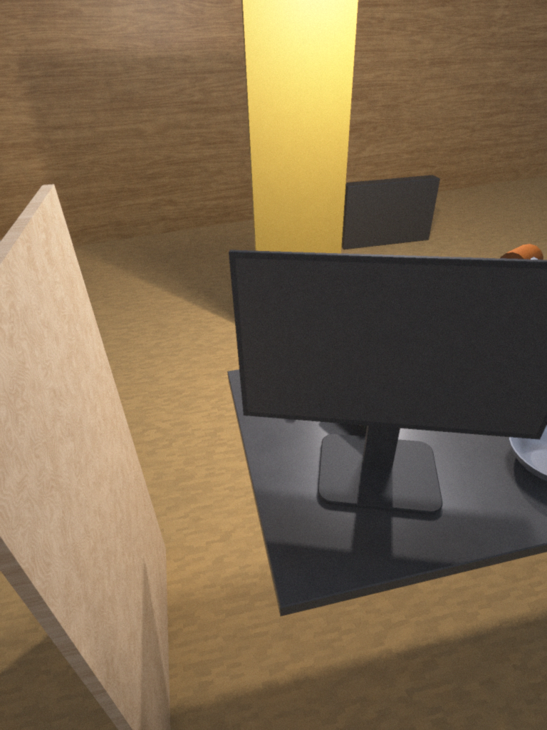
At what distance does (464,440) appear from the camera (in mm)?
914

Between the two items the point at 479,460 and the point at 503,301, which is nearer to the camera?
the point at 503,301

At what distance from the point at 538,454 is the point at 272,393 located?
1.791 feet

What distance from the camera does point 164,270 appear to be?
3326mm

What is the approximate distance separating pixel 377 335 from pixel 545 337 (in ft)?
0.759

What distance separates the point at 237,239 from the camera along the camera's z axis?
379.4 centimetres

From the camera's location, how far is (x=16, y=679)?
4.007 ft

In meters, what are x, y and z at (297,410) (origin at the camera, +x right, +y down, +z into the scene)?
(0.042, 0.081, 0.784)

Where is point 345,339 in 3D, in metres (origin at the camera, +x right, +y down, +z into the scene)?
(0.110, -0.039, 0.682)

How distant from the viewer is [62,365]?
700mm

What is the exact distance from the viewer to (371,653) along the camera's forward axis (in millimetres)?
1248

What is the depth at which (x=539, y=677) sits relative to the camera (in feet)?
3.909

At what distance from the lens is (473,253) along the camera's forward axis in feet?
11.234

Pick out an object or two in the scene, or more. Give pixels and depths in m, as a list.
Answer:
- monitor [391,358]: 0.691 m

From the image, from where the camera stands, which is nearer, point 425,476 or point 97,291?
point 425,476

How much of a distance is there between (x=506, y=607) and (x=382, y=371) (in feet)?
3.576

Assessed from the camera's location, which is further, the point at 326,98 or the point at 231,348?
the point at 231,348

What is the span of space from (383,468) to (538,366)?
0.328 m
